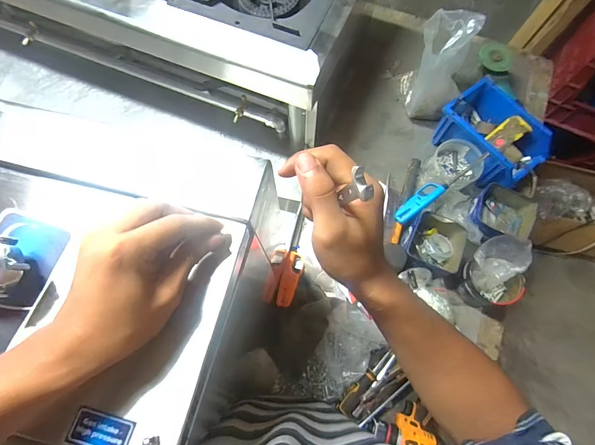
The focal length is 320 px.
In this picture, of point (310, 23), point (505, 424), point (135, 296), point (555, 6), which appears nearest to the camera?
point (135, 296)

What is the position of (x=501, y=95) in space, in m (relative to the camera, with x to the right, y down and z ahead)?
(0.510, -0.317, 0.769)

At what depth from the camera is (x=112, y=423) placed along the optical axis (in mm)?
245

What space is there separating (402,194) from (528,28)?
4.498ft

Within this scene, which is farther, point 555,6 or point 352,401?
point 555,6

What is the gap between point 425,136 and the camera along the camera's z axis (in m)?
0.889

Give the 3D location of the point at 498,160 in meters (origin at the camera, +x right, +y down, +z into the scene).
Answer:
(0.476, -0.147, 0.729)

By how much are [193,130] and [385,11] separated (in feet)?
2.477

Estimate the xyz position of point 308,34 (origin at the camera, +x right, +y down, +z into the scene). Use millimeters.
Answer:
(22, -367, 612)

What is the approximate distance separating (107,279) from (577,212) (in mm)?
2005

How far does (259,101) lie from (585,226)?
5.583ft

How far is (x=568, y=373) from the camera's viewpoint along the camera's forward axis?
142.2cm

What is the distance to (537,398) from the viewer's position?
1.389 metres

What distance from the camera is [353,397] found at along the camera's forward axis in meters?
0.640

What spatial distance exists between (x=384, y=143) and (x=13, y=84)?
1.108 metres

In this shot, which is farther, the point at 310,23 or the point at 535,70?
the point at 535,70

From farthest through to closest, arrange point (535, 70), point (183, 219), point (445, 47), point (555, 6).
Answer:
point (555, 6), point (535, 70), point (445, 47), point (183, 219)

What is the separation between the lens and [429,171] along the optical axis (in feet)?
2.694

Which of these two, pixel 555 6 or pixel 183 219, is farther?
pixel 555 6

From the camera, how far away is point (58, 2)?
661 mm

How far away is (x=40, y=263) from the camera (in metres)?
0.285

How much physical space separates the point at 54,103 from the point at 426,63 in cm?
102.5

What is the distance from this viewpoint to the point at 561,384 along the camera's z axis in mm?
1410
